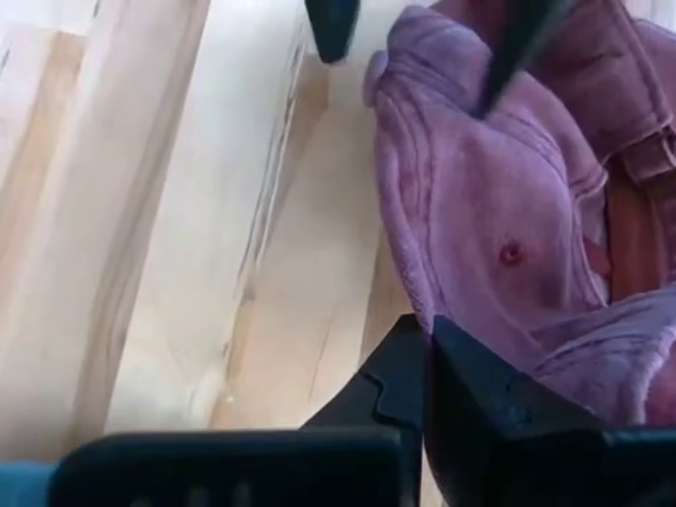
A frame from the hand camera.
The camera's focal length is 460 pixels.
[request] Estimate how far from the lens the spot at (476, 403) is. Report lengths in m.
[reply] 0.06 m.
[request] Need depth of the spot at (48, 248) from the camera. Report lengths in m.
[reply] 0.19 m.
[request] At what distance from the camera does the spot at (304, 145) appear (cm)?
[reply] 19 cm.
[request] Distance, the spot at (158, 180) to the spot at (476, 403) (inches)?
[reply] 6 in.
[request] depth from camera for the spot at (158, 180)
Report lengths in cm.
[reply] 19 cm.
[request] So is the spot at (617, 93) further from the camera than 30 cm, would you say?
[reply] No.
